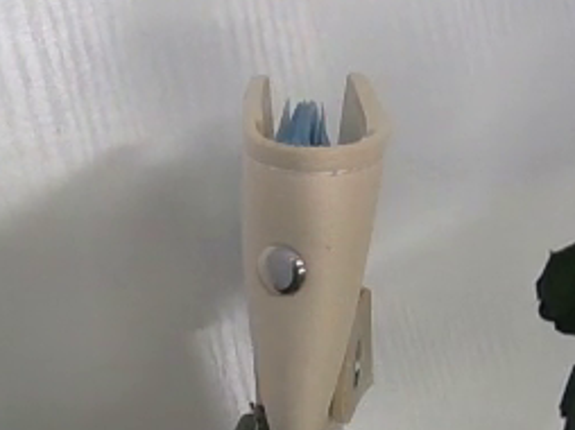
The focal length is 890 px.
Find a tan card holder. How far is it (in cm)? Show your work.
Pixel: (309, 238)
Edge pixels: (245, 278), (363, 278)
Span in the image = 363 - 245 = 118 px
True span ~ 1.5 cm
Depth = focal length * true span / span in the image = 890 * 1.5 / 118 = 11.3 cm
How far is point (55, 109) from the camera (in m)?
0.20
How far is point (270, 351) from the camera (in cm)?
11.6
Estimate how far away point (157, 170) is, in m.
0.21
